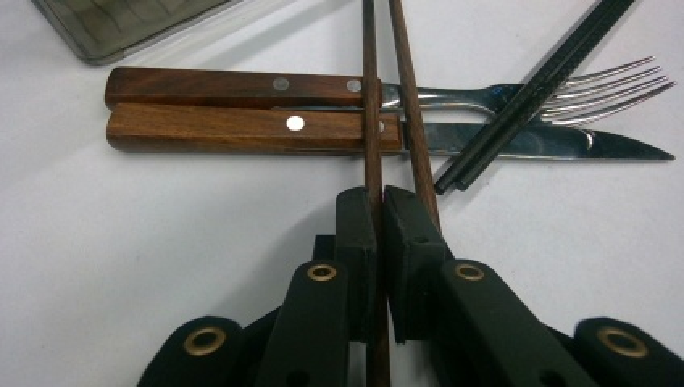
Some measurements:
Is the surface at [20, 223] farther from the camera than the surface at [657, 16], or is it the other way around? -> surface at [657, 16]
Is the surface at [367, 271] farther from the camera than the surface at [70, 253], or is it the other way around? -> surface at [70, 253]
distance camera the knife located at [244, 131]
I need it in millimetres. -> 117
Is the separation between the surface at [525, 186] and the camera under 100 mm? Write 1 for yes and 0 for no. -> 0
